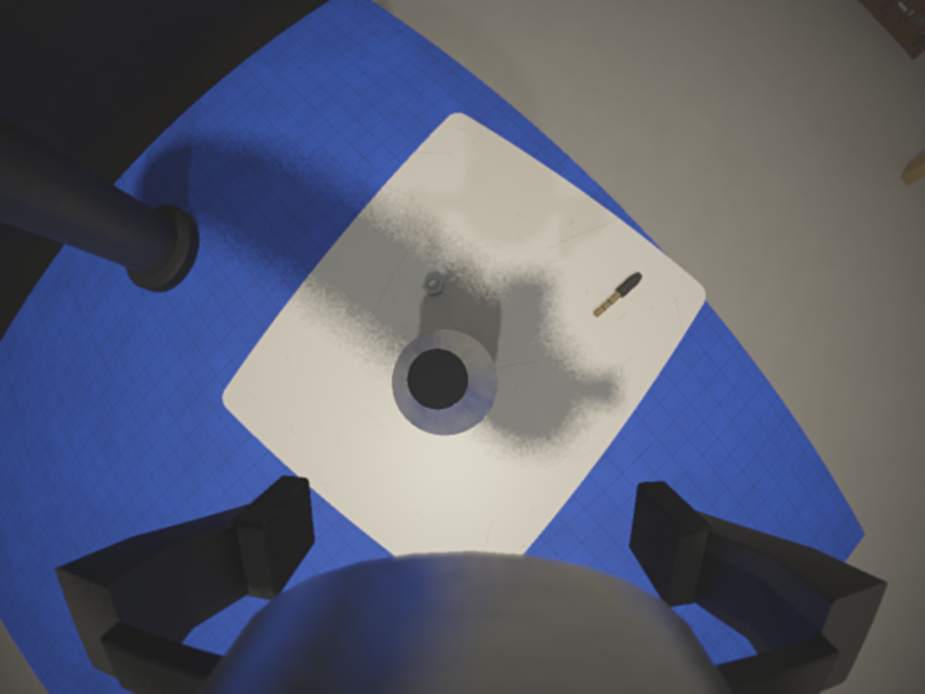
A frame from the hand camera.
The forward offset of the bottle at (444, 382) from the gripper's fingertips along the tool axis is 118 millimeters.
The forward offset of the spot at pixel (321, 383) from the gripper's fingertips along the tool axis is 271 millimeters.
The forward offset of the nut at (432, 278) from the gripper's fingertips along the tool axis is 281 millimeters.
